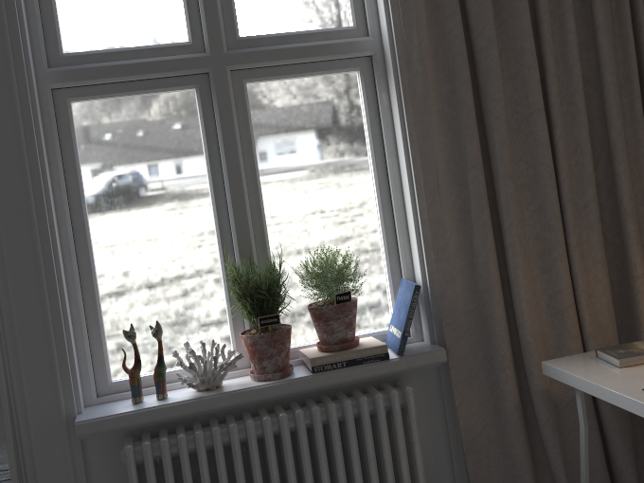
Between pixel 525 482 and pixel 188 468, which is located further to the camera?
pixel 525 482

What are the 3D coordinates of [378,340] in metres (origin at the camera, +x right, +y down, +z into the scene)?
(0.17, 0.30, 2.59)

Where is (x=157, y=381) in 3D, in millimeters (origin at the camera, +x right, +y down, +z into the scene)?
(-467, 396, 2446)

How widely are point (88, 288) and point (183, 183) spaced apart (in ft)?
1.36

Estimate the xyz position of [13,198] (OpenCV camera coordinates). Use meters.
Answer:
(-0.85, -0.12, 2.35)

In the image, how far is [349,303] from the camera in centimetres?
251

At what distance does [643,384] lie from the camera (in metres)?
2.04

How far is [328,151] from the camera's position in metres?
2.67

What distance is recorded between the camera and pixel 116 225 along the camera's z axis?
2.54m

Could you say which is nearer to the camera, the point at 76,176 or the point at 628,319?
the point at 76,176

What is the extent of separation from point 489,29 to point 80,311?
1461 millimetres

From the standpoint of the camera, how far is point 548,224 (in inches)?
100

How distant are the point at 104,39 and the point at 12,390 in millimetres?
1039

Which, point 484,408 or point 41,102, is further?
point 484,408

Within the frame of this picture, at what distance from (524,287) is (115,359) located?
1241mm

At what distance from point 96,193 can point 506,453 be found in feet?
4.81

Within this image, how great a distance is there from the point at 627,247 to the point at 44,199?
5.69 ft

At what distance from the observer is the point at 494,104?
247 cm

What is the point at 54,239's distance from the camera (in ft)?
7.85

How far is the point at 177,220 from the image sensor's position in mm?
2579

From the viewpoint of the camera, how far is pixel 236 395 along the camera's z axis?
2429mm
